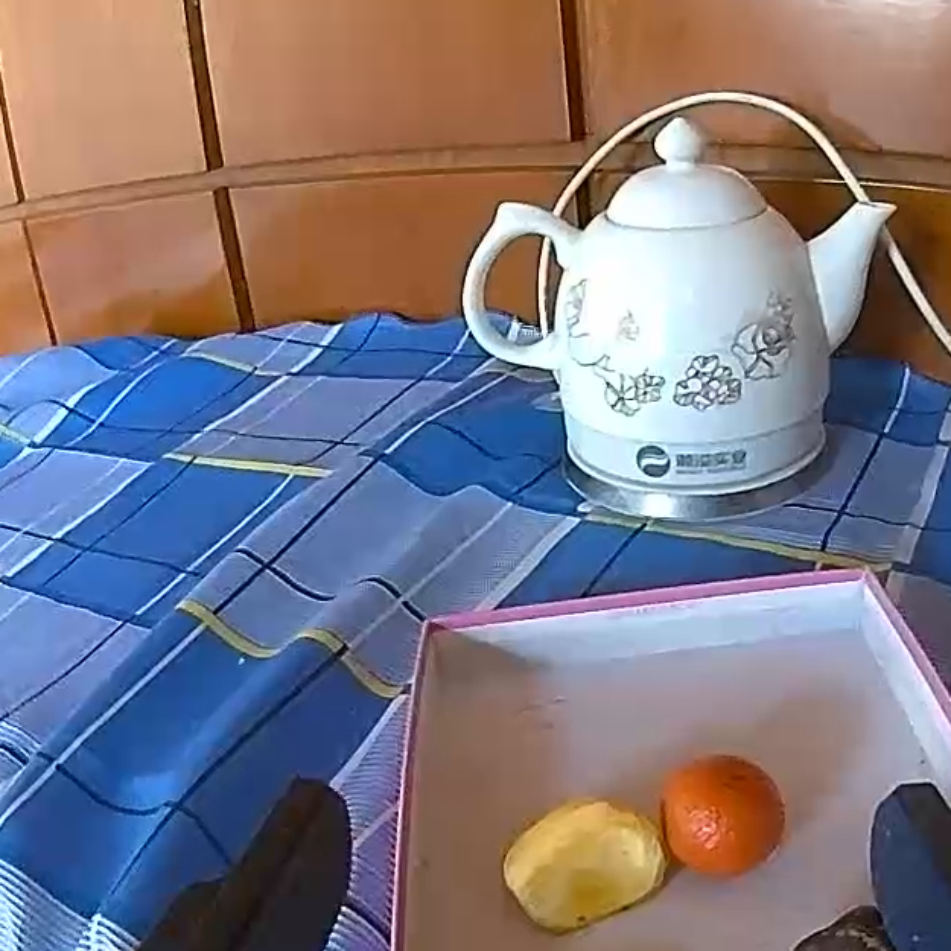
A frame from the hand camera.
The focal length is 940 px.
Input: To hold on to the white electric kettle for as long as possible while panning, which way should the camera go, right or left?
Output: right
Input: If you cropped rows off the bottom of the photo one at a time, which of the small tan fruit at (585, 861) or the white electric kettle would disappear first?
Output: the small tan fruit
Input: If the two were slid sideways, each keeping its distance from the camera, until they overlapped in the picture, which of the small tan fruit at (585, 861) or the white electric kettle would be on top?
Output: the small tan fruit
